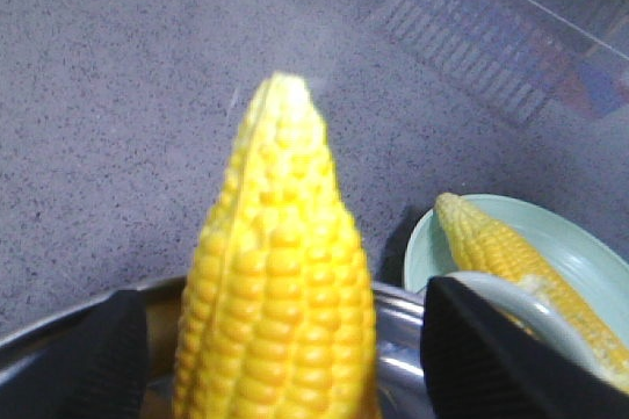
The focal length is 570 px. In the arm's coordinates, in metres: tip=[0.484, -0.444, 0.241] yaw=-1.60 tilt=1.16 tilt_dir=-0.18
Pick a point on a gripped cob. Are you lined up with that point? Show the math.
Gripped cob: at (275, 387)
Where the gripper would land if lowered vertically: (281, 319)
Offset right in the picture ≈ -0.006 m
Offset up in the picture ≈ -0.020 m
Picture right, in the arm's axes = (cos(yaw), sin(yaw)) = (cos(-1.60), sin(-1.60)) = (-0.029, -1.000)
Picture up, in the arm's axes = (-sin(yaw), cos(yaw)) = (1.000, -0.029)
Move = offset right · picture right + offset up · picture up = -0.006 · (-0.029, -1.000) + (-0.020) · (1.000, -0.029) = (-0.020, 0.007) m
Goal = tip + move = (0.484, -0.444) + (-0.020, 0.007) = (0.464, -0.437) m
Distance to move = √((-0.020)² + 0.007²) = 0.021 m
Lined up (within 0.02 m)? 0.021 ≥ 0.02, so no
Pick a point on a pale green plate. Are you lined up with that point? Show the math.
Pale green plate: at (613, 288)
Where the gripper would land if lowered vertically: (281, 319)
Offset right in the picture ≈ 0.267 m
Offset up in the picture ≈ 0.137 m
Picture right, in the arm's axes = (cos(yaw), sin(yaw)) = (cos(-1.60), sin(-1.60)) = (-0.029, -1.000)
Picture up, in the arm's axes = (-sin(yaw), cos(yaw)) = (1.000, -0.029)
Move = offset right · picture right + offset up · picture up = 0.267 · (-0.029, -1.000) + 0.137 · (1.000, -0.029) = (0.129, -0.271) m
Goal = tip + move = (0.484, -0.444) + (0.129, -0.271) = (0.613, -0.715) m
Distance to move = √(0.129² + (-0.271)²) = 0.300 m
Lined up (within 0.02 m)? 0.300 ≥ 0.02, so no
